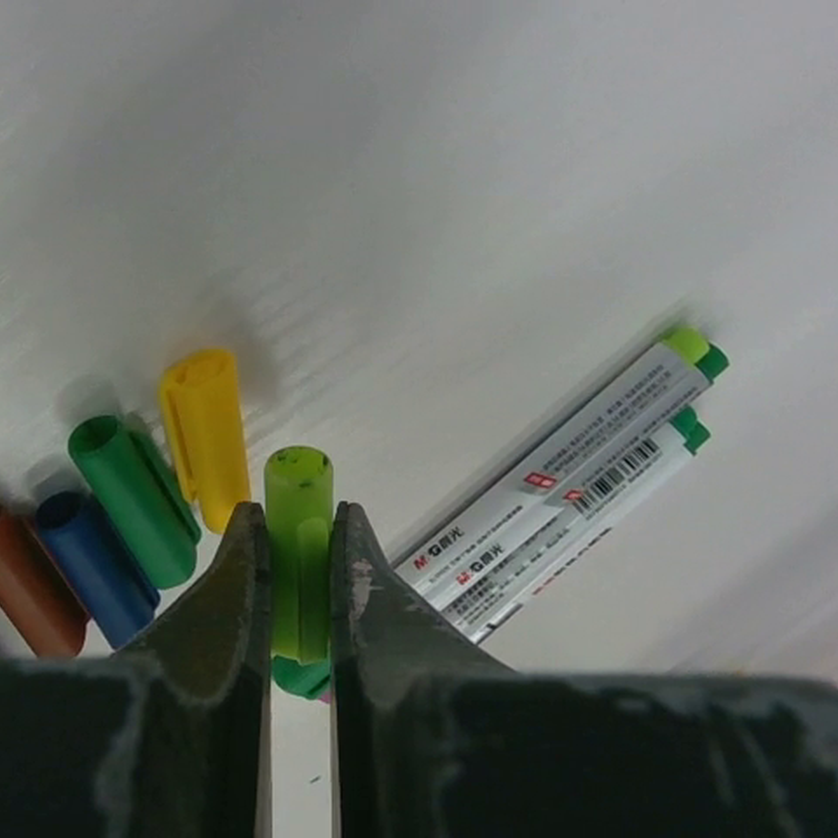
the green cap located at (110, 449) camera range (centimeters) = 13.6
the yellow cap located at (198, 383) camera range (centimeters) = 13.6
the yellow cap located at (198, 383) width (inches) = 0.5
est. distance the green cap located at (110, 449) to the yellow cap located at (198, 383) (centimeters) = 2.0
